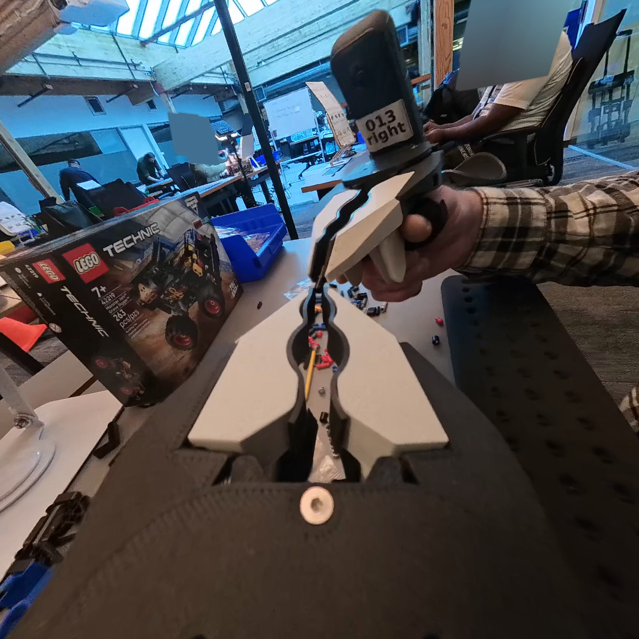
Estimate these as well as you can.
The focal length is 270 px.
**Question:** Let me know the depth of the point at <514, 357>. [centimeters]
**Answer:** 23.5

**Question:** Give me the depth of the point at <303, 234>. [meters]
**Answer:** 3.009

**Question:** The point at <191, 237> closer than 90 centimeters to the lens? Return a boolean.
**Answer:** true

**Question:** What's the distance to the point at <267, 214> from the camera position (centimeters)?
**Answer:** 66.7

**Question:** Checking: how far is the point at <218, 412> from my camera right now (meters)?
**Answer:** 0.071

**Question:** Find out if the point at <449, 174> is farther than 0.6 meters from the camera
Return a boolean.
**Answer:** false

